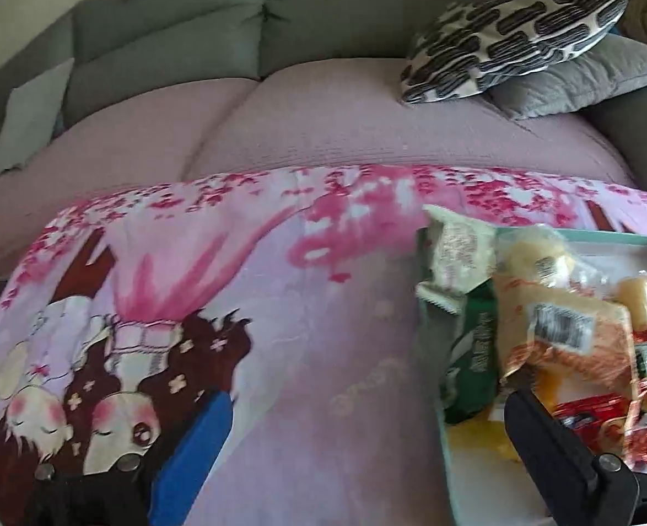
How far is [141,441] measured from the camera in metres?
0.194

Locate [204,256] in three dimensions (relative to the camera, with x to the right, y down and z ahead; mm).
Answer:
(-113, -8, 308)

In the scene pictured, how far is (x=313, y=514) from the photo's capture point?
6.13 inches

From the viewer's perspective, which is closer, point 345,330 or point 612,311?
point 612,311

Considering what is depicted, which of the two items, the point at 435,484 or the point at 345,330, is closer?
the point at 435,484

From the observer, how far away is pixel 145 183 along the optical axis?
47.4 centimetres

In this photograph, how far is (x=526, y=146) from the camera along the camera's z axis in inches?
15.59

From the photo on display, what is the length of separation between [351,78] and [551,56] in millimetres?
371

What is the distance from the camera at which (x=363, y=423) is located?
191 mm

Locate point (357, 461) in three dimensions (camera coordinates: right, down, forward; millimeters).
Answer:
(18, 117, 175)

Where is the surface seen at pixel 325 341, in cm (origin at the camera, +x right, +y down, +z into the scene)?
(0.1, 5.5, 23.4)

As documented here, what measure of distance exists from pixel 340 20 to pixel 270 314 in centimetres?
83.1

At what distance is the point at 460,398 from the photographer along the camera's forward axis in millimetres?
159

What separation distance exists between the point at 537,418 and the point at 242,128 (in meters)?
0.537

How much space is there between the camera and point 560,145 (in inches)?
15.78

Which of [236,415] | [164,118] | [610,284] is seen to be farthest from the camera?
[164,118]

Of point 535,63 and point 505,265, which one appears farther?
point 535,63

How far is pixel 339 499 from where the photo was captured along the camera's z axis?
16.1 centimetres

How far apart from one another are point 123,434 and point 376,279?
0.770 feet

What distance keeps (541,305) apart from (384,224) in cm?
18.3

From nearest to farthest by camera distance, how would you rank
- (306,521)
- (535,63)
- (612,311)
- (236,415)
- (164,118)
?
(612,311) → (306,521) → (236,415) → (535,63) → (164,118)

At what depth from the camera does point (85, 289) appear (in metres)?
0.285

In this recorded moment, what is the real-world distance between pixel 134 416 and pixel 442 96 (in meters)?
0.551
